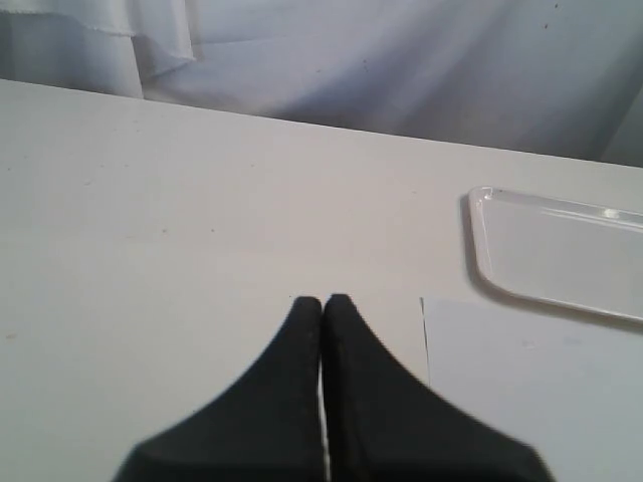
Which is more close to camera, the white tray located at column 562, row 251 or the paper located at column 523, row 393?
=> the paper
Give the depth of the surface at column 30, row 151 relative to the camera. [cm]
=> around 57.0 centimetres
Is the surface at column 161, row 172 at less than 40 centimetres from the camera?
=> no
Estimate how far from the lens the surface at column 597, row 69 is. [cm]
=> around 87.8 centimetres
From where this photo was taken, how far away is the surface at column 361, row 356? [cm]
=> around 8.7 centimetres
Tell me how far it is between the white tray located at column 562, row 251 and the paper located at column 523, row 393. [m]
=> around 0.221 metres
